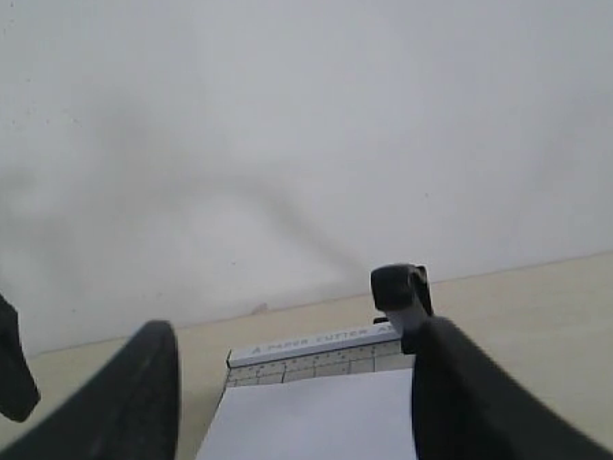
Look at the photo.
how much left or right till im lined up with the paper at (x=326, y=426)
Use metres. From here, 0.024 meters right.
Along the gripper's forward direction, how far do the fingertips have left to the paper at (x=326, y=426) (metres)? About 0.307 meters.
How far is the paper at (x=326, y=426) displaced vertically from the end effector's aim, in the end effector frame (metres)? Around 0.271 meters down, I think.
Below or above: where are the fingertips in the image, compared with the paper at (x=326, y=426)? The fingertips appear above the paper at (x=326, y=426) in the image.
